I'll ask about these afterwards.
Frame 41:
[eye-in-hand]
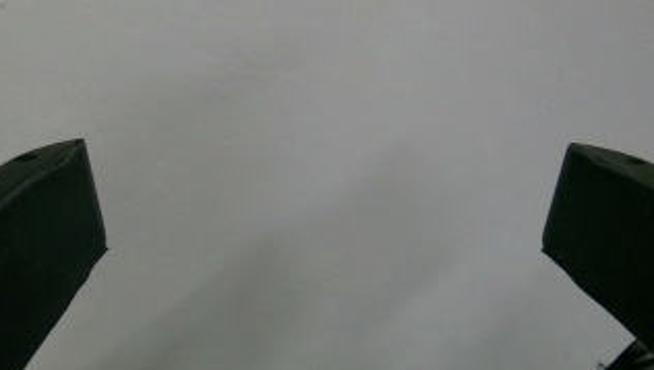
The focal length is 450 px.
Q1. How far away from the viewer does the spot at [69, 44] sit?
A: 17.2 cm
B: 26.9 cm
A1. A

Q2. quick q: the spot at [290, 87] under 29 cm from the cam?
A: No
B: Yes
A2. B

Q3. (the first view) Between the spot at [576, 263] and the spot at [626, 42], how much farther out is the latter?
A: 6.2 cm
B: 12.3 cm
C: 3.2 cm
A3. B

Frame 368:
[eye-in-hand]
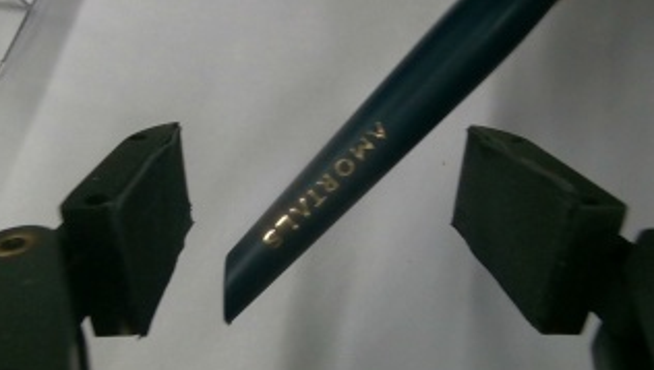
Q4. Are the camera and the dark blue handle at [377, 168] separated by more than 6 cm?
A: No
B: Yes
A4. B

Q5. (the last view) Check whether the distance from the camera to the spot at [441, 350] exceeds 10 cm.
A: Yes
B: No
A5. A

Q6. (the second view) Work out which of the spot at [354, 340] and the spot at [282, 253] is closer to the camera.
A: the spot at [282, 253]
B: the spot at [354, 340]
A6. A

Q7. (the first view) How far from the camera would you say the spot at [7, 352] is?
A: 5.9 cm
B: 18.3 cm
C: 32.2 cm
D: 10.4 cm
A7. A

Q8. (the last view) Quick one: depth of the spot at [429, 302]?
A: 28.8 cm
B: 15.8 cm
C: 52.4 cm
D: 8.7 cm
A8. B

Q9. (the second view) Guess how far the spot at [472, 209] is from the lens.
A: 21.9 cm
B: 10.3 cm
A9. B

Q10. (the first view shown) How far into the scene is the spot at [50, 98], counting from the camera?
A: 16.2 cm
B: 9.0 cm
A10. A

